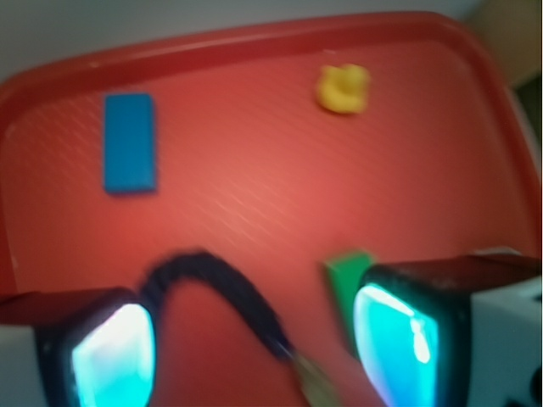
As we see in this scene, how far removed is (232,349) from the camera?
166mm

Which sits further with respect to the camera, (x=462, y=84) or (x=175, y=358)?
(x=462, y=84)

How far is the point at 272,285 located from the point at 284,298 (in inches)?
0.43

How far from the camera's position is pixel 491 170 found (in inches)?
8.37

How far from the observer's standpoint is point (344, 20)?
0.200 m

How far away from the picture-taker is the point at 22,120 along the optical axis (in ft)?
0.564

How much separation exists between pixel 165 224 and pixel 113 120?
0.072m

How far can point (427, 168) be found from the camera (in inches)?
8.01

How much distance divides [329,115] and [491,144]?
0.145 meters

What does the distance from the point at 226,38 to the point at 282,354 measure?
0.679 ft

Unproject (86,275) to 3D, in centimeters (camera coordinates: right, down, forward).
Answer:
(-10.2, 4.0, 16.2)

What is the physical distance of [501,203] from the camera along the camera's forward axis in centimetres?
20.9

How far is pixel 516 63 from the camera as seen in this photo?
0.681 feet

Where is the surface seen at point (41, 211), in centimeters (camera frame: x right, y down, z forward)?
(-13.3, 0.2, 16.5)

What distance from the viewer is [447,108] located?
0.706 feet

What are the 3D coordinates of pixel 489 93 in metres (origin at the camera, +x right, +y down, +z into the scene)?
(0.201, -0.099, 0.223)

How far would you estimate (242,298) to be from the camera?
0.165m

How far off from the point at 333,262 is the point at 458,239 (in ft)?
0.350

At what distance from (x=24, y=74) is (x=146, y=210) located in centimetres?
12.4
